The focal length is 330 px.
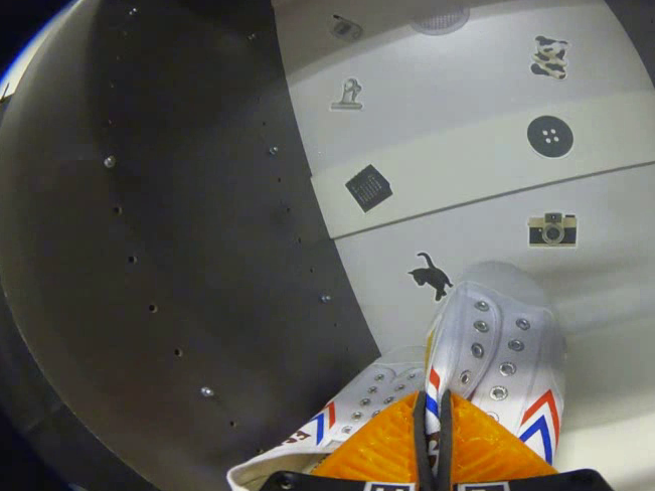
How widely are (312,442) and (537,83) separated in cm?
34.7

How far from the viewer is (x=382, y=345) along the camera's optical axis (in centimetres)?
32.0

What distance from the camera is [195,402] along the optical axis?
0.152m

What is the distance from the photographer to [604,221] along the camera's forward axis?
0.194 metres

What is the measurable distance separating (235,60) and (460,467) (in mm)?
351

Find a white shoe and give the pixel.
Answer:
[506, 354]

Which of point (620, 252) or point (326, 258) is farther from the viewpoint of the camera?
point (326, 258)

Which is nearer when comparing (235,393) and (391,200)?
(235,393)

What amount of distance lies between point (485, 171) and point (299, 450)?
10.49 inches

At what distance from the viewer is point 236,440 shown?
0.519 ft

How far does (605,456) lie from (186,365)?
0.237m

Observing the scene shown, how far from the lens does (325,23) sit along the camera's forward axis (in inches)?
11.28

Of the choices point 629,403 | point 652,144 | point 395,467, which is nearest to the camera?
point 395,467

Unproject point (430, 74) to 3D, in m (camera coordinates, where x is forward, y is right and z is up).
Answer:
(0.246, 0.076, 0.174)

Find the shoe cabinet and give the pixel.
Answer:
(138,219)

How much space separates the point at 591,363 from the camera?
17.3 centimetres

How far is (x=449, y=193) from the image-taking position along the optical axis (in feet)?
0.840

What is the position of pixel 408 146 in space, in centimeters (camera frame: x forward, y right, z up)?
(26.6, 6.5, 9.8)

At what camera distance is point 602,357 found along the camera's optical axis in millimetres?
171
